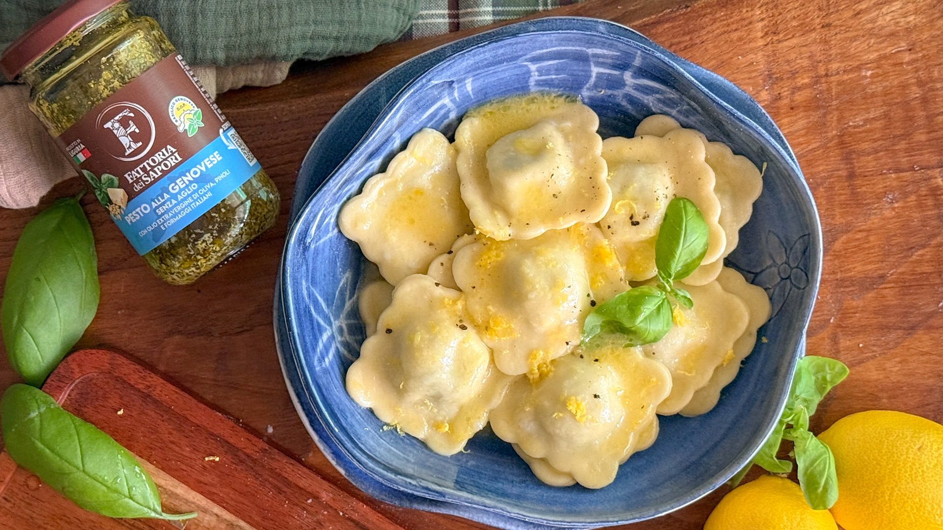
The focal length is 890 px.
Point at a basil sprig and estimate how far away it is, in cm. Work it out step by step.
Pixel: (801, 435)
Opposite edges: (806, 501), (812, 356)
Apparent span = sqrt((812 - 806)^2 + (501 - 356)^2) = 145 px
Real span ≈ 6.4 cm
Distance = focal length * real span / apparent span = 890 * 6.4 / 145 = 39.3 cm
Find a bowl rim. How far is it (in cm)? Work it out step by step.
Pixel: (385, 115)
Opposite edges: (279, 360), (800, 172)
Apparent span = sqrt((800 - 279)^2 + (360 - 172)^2) = 554 px
Real span ≈ 21.9 cm
Distance = focal length * real span / apparent span = 890 * 21.9 / 554 = 35.2 cm
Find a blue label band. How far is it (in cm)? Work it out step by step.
Pixel: (186, 192)
Opposite edges: (127, 237), (248, 152)
Apparent span = sqrt((248 - 127)^2 + (237 - 152)^2) = 148 px
Real span ≈ 5.9 cm
Distance = focal length * real span / apparent span = 890 * 5.9 / 148 = 35.5 cm
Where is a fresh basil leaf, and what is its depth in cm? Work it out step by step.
Pixel: (632, 316)
Opposite edges: (584, 323), (671, 310)
Apparent span = sqrt((671 - 584)^2 + (323 - 310)^2) = 88 px
Real span ≈ 3.4 cm
Distance = focal length * real span / apparent span = 890 * 3.4 / 88 = 34.4 cm
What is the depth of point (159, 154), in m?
0.352
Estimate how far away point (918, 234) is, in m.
0.415
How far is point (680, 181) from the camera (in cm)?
37.9
